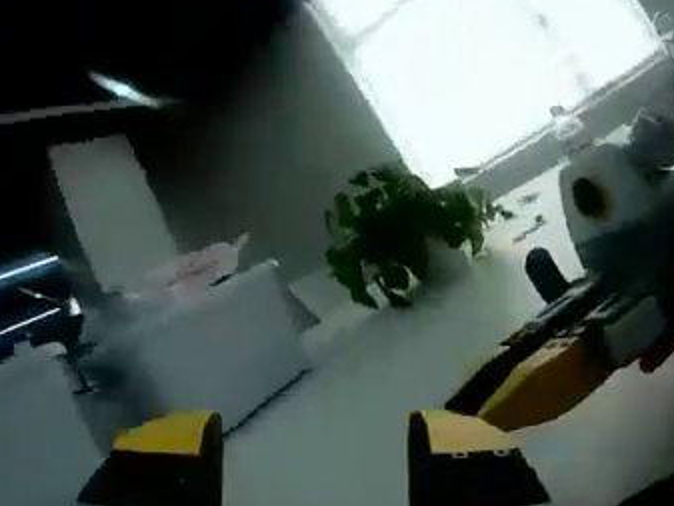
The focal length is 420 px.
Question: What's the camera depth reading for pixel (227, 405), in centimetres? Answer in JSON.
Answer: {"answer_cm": 70.2}

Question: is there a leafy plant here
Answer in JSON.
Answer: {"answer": true}

